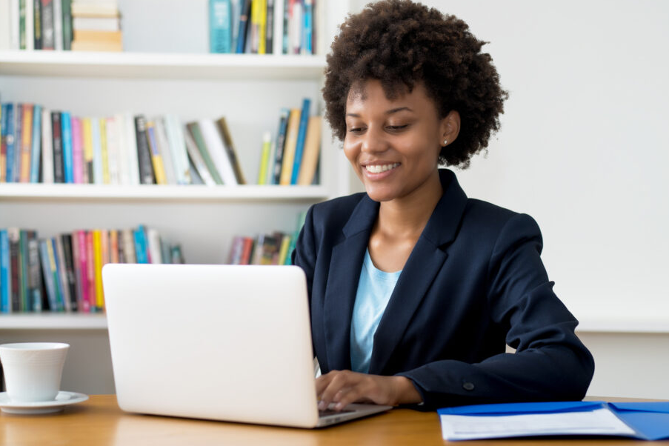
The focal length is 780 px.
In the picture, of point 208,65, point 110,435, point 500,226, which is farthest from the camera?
point 208,65

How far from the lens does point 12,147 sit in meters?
2.79

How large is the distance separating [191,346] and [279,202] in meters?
2.00

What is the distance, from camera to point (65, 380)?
9.84 ft

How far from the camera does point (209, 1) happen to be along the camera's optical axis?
2923 mm

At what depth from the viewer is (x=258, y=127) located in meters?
3.09

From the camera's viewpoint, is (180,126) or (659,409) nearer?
(659,409)

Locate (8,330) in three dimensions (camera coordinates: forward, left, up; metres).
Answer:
(2.99, 1.25, -0.41)

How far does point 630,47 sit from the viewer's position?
3.05m

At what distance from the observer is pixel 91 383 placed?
301cm

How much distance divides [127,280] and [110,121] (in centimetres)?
184

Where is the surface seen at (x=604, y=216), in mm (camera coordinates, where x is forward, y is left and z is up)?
(3049, -1048, 25)

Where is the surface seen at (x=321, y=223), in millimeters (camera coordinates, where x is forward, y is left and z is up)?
(1837, 30, -1)

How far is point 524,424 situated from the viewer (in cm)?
106

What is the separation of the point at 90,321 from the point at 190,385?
1698mm

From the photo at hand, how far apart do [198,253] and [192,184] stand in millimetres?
328

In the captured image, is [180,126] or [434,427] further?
[180,126]

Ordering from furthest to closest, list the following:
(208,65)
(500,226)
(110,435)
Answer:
(208,65) → (500,226) → (110,435)

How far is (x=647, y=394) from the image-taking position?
119 inches

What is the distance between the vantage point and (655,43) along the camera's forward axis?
3.04 m

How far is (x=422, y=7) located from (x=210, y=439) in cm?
114

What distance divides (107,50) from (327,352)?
5.48ft

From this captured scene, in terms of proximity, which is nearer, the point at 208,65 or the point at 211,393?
the point at 211,393
